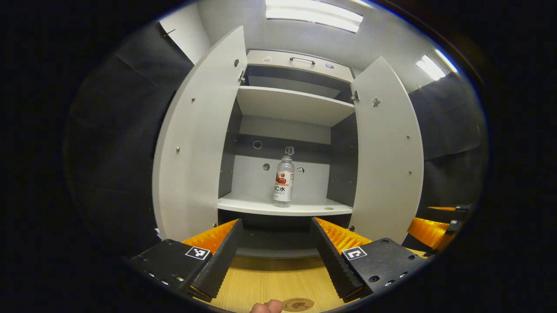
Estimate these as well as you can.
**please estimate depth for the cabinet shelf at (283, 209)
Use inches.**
Roughly 16.3 in.

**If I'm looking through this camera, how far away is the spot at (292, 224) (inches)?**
Estimated at 24.5 in.

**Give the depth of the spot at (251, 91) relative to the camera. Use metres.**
Somewhere near 0.428 m.

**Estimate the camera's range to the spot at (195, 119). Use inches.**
It's roughly 7.6 in from the lens.

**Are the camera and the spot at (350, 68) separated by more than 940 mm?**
Nope.

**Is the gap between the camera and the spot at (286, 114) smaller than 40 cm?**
Nope.

